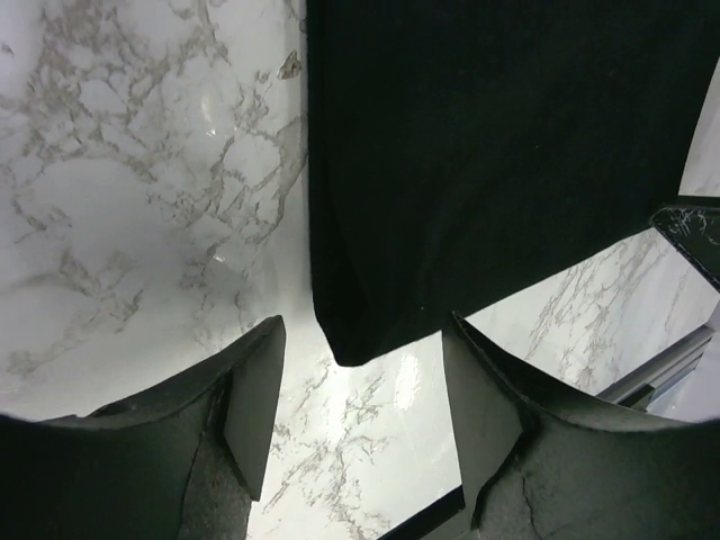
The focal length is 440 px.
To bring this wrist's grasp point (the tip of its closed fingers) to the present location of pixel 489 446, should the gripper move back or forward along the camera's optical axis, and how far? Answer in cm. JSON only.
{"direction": "back", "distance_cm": 5.9}

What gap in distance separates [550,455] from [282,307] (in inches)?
4.56

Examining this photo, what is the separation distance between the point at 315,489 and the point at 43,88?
0.670 feet

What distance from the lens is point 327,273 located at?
0.524 feet

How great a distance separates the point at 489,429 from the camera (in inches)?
3.55

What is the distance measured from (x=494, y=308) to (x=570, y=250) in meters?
0.05

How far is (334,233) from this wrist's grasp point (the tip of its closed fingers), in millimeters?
34

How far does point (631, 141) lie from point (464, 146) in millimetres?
134

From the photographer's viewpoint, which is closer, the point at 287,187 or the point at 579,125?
the point at 287,187

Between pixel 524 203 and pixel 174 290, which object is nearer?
pixel 174 290

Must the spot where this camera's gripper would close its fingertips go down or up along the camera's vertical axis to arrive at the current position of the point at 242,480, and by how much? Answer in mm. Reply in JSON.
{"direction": "down", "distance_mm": 28}

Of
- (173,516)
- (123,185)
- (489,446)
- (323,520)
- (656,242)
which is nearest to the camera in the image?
(173,516)

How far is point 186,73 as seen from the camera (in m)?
0.11

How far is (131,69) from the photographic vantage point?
4.07 inches

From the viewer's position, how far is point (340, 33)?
0.412 ft

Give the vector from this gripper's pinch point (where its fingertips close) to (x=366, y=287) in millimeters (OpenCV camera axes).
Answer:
(2, -13, 18)

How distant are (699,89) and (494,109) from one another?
18.2 centimetres

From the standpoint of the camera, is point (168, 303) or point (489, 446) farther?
point (168, 303)

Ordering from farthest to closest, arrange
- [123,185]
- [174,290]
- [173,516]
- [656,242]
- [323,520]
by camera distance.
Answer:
[656,242]
[323,520]
[174,290]
[123,185]
[173,516]

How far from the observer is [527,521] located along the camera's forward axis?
73 millimetres

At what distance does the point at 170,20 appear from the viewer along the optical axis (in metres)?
0.10

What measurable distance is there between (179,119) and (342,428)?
0.16 metres

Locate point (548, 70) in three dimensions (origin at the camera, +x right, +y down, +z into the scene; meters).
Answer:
(0.075, -0.083, 0.181)

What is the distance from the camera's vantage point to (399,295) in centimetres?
17.6

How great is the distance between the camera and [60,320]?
118mm

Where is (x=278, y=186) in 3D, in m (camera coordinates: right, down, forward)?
(-0.028, -0.027, 0.139)

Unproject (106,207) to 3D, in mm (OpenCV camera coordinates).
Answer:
(-67, -17, 113)
